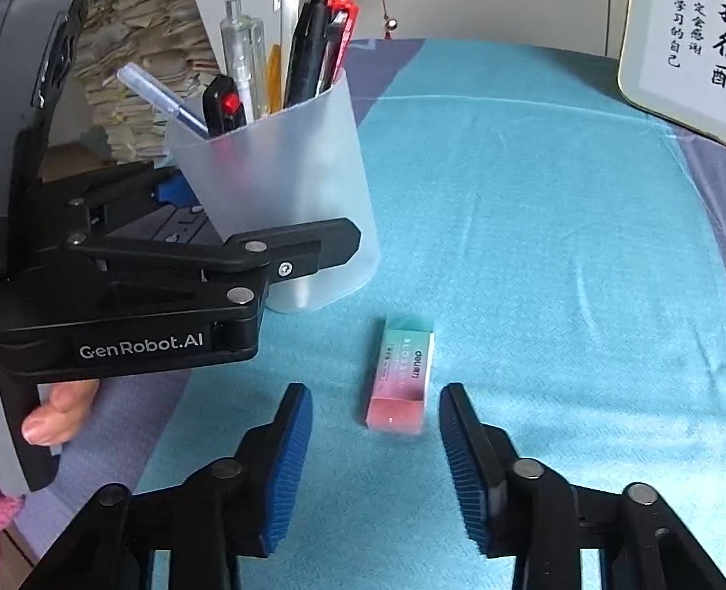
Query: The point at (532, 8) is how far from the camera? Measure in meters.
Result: about 0.46 meters
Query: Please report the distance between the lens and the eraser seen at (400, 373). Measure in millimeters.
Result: about 142 millimeters
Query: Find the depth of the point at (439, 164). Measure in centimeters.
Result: about 24 centimeters
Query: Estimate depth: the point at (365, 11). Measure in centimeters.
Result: about 58 centimeters
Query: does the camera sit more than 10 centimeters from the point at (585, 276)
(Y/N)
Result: Y
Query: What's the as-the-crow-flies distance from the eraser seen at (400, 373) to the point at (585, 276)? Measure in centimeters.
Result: about 10 centimeters
